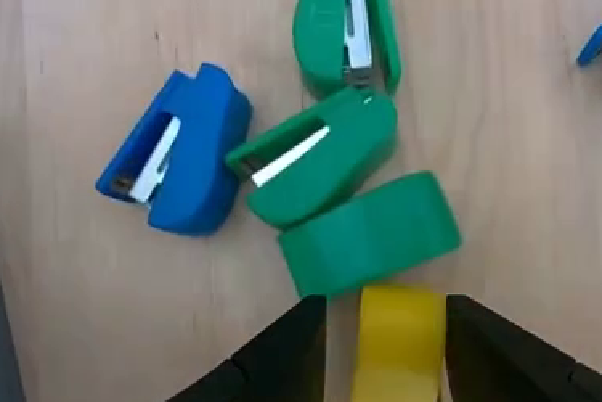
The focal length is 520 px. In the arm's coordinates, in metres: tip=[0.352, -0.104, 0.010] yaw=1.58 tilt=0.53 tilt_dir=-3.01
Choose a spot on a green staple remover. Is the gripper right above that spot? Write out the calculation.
Green staple remover: at (342, 7)
Spot straight below the gripper: (383, 318)
Offset right in the image: about -0.008 m
Offset up in the image: about 0.070 m
Image right, in the arm's axes = (cos(yaw), sin(yaw)) = (cos(1.58), sin(1.58)) = (-0.009, 1.000)
Image up, in the arm's axes = (-sin(yaw), cos(yaw)) = (-1.000, -0.009)
Move = offset right * image right + offset up * image up = -0.008 * (-0.009, 1.000) + 0.070 * (-1.000, -0.009) = (-0.070, -0.009) m
Target = tip + move = (0.352, -0.104) + (-0.070, -0.009) = (0.282, -0.113) m
Distance to move = sqrt((-0.070)^2 + (-0.009)^2) = 0.071 m
Lined up (within 0.02 m)? 0.071 >= 0.02, so no
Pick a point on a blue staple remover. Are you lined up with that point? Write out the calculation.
Blue staple remover: at (167, 174)
Spot straight below the gripper: (383, 318)
Offset right in the image: about -0.048 m
Offset up in the image: about 0.031 m
Image right, in the arm's axes = (cos(yaw), sin(yaw)) = (cos(1.58), sin(1.58)) = (-0.009, 1.000)
Image up, in the arm's axes = (-sin(yaw), cos(yaw)) = (-1.000, -0.009)
Move = offset right * image right + offset up * image up = -0.048 * (-0.009, 1.000) + 0.031 * (-1.000, -0.009) = (-0.031, -0.048) m
Target = tip + move = (0.352, -0.104) + (-0.031, -0.048) = (0.321, -0.152) m
Distance to move = sqrt((-0.031)^2 + (-0.048)^2) = 0.057 m
Lined up (within 0.02 m)? 0.057 >= 0.02, so no
